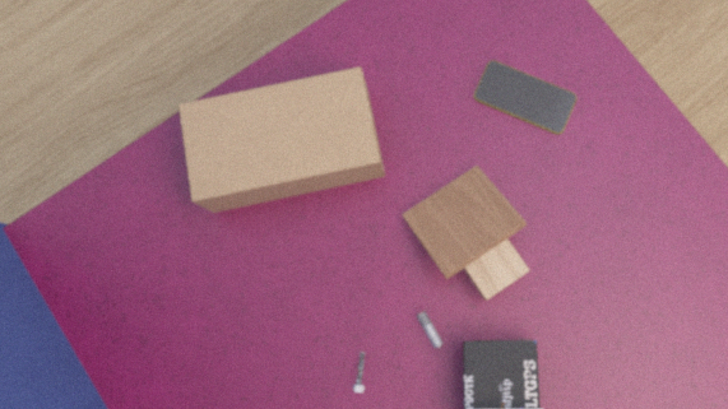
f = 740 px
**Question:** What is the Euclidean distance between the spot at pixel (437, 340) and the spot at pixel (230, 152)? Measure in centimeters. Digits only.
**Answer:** 37.6

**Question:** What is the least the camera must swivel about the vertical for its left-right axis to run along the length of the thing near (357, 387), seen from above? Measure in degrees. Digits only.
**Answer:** 83

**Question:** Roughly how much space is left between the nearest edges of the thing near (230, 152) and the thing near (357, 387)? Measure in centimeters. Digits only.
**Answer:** 23.3

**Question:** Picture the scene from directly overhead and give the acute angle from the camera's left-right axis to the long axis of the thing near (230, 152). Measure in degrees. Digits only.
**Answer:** 11

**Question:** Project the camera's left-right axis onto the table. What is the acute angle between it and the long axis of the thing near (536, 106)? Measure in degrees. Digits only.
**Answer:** 25

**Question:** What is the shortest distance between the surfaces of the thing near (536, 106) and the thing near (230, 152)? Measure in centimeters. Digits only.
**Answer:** 15.1

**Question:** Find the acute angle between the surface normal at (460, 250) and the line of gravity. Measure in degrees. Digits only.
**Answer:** 29

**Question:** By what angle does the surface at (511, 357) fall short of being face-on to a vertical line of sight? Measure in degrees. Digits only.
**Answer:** 0

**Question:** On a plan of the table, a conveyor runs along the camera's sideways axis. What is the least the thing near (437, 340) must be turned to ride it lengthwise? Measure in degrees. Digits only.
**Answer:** 61

